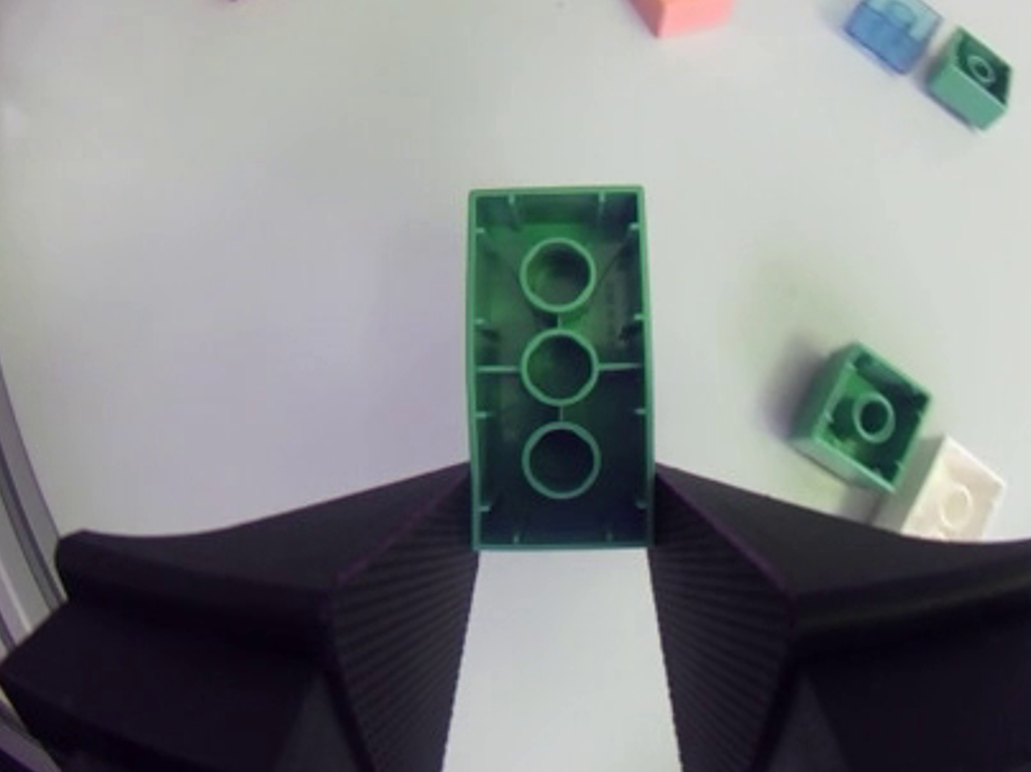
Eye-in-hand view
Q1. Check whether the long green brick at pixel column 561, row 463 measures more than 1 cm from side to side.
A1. yes

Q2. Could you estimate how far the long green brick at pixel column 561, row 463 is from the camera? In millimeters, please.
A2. 110 mm

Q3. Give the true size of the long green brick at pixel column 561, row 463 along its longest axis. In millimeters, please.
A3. 71 mm

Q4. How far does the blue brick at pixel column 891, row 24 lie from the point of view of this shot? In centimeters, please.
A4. 18.0 cm

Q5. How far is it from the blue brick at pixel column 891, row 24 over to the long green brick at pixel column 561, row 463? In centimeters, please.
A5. 20.3 cm

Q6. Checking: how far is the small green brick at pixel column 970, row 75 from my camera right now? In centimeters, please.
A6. 18.0 cm

